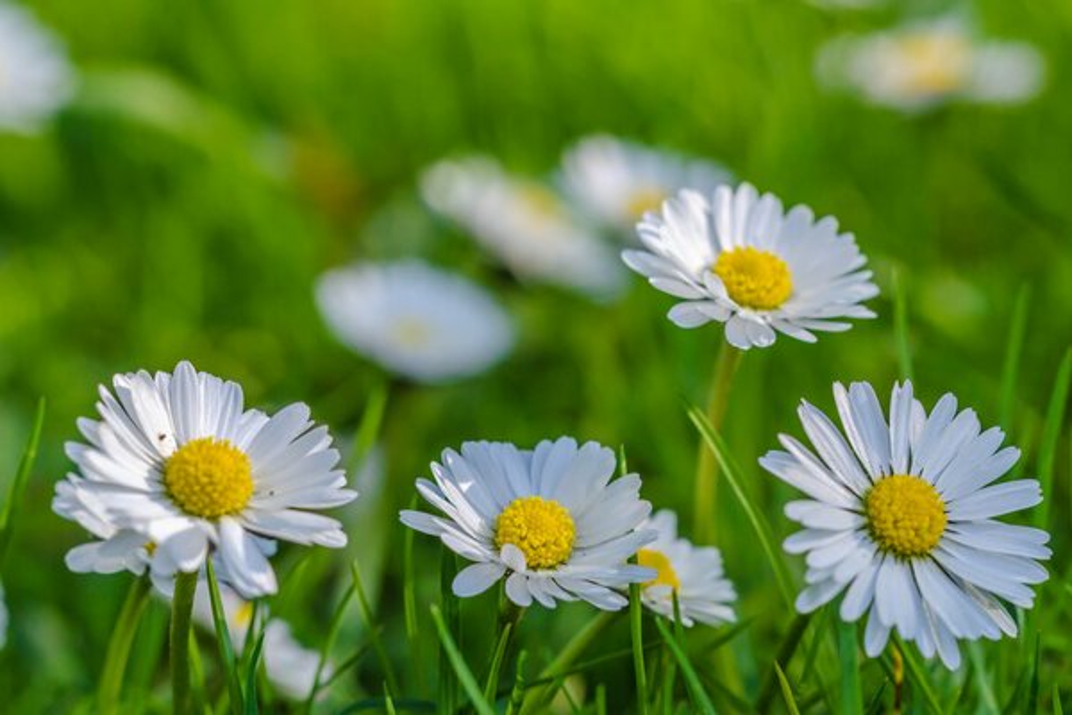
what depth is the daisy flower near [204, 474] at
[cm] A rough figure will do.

I'd estimate 17 centimetres.

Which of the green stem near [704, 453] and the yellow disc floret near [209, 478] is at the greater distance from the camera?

The green stem is further away.

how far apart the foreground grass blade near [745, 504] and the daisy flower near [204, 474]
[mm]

They're about 48 millimetres apart.

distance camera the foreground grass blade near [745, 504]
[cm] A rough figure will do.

Somewhere near 19 centimetres.

